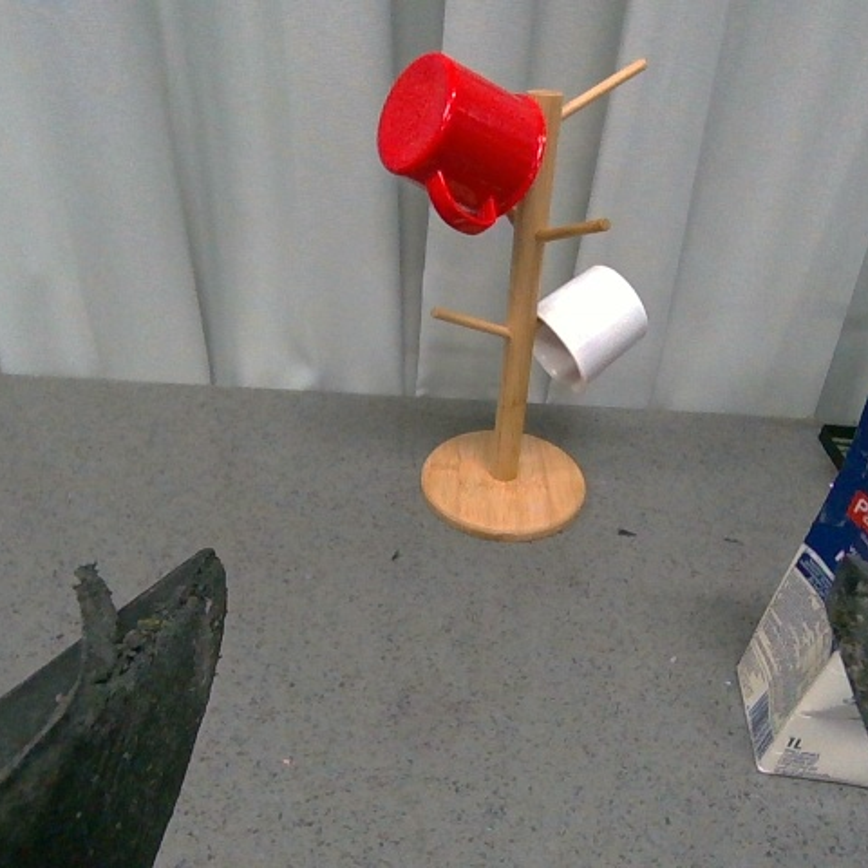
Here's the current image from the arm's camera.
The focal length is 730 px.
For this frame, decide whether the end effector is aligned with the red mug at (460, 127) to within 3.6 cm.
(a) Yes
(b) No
a
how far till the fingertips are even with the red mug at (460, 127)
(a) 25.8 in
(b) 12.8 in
b
